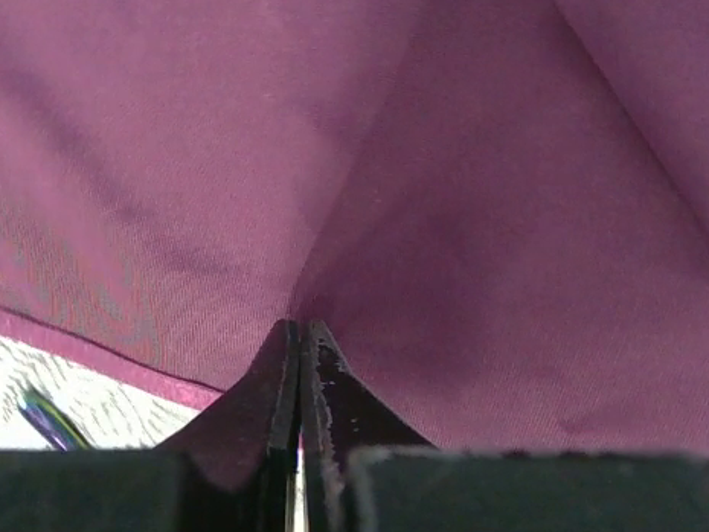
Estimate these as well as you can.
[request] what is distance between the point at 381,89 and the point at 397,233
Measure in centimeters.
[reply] 2.9 cm or so.
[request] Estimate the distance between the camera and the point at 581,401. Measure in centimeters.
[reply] Close to 13.5 cm.
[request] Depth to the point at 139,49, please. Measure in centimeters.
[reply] 13.9 cm.
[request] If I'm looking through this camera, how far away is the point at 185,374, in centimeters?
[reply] Around 16.8 cm.
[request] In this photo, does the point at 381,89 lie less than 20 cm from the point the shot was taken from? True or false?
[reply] true
